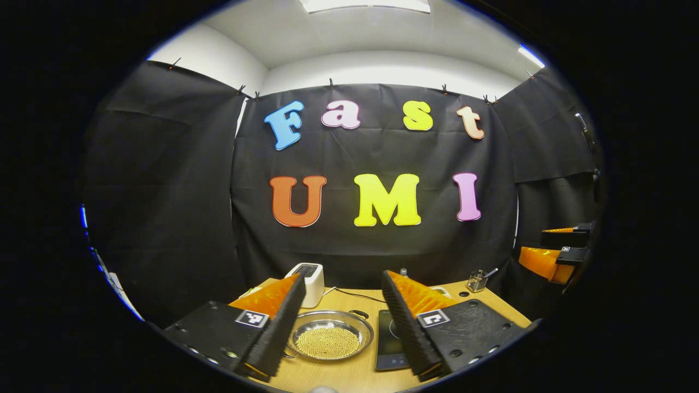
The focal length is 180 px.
Compute the norm of the vector from the point at <397, 130> to the point at <457, 130>. Measure in centimetres. No need to be exact. Answer in JSON.
=> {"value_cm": 42}
If I'm looking through this camera, how far away is the point at <408, 203> in centimetres? No need to be exact. Answer in JSON.
=> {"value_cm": 89}
Depth to the point at <315, 278>, please. Measure in centimetres. No need to be exact. Answer in JSON.
=> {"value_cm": 60}
Is the point at <397, 130> nearer to the camera than the point at <288, 83>, or the other way round? Answer in JSON.
=> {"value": "point at <397, 130>"}
distance from camera to the point at <457, 130> in centimetres? No need to be exact. Answer in JSON.
=> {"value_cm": 88}
Estimate the camera's range to the point at <358, 264>. Measure in centimetres. No need to be exact. Answer in JSON.
=> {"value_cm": 86}
Let me know the depth of the point at <273, 160>. Measure in centimetres. No need to be exact. Answer in JSON.
=> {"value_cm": 94}
Taking depth into account, what's the distance between the point at <315, 278> and the point at <408, 203> in centimetres? No need to be exact. Answer in JSON.
=> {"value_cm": 61}
